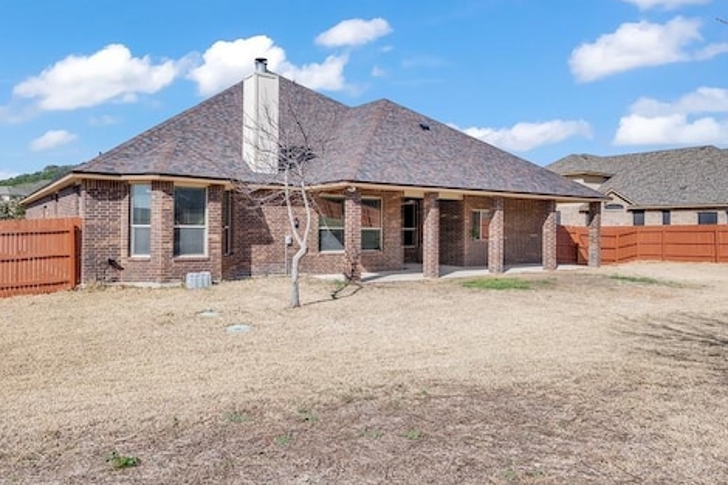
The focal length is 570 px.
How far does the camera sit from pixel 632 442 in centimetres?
499

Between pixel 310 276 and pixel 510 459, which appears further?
pixel 310 276

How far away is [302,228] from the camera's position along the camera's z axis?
17.9 meters

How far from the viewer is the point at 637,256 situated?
96.3 feet

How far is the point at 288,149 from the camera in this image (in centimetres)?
1612

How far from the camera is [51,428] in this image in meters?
5.19

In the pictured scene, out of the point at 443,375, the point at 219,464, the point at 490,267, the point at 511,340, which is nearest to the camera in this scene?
the point at 219,464

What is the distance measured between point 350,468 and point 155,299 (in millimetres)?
10033

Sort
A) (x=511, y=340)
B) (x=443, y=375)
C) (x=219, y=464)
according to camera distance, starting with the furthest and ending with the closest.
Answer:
(x=511, y=340) > (x=443, y=375) > (x=219, y=464)

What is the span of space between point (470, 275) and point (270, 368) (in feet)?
41.3

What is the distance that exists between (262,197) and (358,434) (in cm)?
1264

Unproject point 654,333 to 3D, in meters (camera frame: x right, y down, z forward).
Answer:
(5.09, 1.60, 10.24)

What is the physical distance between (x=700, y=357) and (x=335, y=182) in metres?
10.6

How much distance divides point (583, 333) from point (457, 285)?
6.19m

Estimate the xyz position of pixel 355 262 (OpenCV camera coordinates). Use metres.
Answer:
(-0.27, 0.59, 16.68)

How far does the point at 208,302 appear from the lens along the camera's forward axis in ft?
42.2

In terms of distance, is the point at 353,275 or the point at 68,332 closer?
the point at 68,332

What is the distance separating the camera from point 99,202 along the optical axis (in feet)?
48.4

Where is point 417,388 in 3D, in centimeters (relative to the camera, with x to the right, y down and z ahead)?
(61, 169, 664)

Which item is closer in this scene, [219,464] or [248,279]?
[219,464]

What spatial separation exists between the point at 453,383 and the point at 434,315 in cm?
513

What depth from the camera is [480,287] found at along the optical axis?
16.0 meters

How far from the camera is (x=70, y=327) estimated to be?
1017 centimetres
